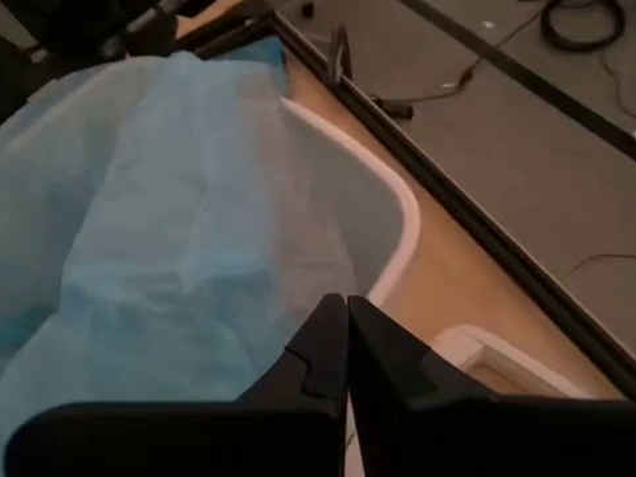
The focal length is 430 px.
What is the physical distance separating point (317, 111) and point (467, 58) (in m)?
1.402

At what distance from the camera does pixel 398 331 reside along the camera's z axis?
0.082 metres

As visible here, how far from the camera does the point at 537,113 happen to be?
153.6 centimetres

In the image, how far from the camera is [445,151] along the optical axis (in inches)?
59.92

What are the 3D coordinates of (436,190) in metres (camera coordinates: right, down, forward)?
(0.130, -0.053, 0.481)

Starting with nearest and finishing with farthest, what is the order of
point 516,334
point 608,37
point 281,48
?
1. point 516,334
2. point 281,48
3. point 608,37

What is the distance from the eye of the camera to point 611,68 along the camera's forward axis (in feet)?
5.169

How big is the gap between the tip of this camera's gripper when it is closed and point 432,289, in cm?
34.4

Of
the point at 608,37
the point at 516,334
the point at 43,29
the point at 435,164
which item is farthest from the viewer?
the point at 608,37

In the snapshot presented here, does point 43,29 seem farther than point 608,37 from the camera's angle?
No

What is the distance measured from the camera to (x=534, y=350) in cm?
39.0

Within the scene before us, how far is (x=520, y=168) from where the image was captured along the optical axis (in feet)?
4.712

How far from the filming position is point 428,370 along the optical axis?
0.067 meters

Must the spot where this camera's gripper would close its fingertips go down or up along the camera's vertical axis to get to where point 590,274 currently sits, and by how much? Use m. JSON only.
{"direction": "down", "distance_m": 0.083}

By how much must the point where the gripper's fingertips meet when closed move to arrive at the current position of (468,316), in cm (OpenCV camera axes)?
(13.7, 5.5, 30.6)

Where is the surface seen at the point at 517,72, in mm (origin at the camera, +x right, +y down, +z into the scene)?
(748, -624, 1645)

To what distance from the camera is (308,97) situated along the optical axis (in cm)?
59.3

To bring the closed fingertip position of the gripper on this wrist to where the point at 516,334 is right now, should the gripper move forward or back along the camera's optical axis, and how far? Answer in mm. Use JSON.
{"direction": "forward", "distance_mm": 290}

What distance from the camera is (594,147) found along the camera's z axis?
1.428 metres

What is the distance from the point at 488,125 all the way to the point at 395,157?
1187mm

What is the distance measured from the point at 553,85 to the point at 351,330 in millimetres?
1809

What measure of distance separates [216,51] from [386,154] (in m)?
0.316

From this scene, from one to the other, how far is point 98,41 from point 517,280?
0.397 m

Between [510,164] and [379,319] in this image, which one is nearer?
[379,319]

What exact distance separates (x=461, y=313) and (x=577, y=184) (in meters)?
1.193

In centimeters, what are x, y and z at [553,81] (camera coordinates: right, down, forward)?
(85.3, -57.0, 159.3)
